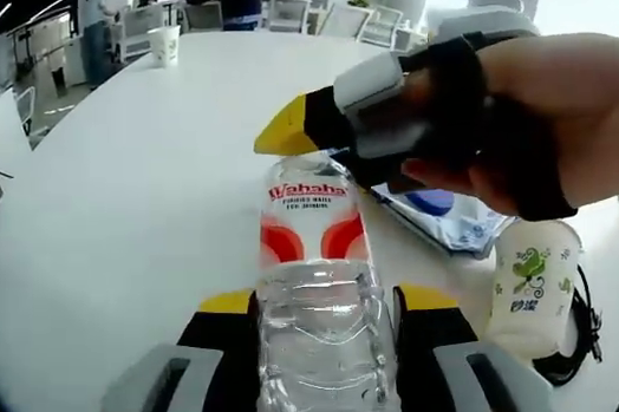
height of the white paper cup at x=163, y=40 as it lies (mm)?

78

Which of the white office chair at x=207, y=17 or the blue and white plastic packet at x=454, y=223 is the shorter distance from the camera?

blue and white plastic packet

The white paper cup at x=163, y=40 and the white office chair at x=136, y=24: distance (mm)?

2332

